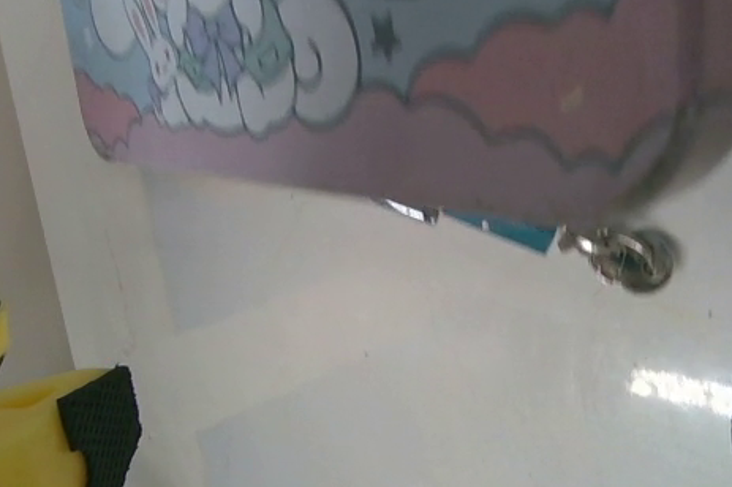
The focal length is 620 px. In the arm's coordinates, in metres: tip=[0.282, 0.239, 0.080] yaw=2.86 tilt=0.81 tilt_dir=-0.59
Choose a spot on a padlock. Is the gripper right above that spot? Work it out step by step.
Padlock: at (644, 261)
Spot straight below the gripper: (649, 278)
Offset right in the image ≈ -0.002 m
Offset up in the image ≈ 0.004 m
Image right, in the arm's axes = (cos(yaw), sin(yaw)) = (cos(2.86), sin(2.86)) = (-0.961, 0.278)
Image up, in the arm's axes = (-sin(yaw), cos(yaw)) = (-0.278, -0.961)
Move = offset right · image right + offset up · image up = -0.002 · (-0.961, 0.278) + 0.004 · (-0.278, -0.961) = (0.001, -0.004) m
Goal = tip + move = (0.282, 0.239) + (0.001, -0.004) = (0.283, 0.235) m
Distance to move = √(0.001² + (-0.004)²) = 0.004 m
Lined up (within 0.02 m)? 0.004 < 0.02, so yes
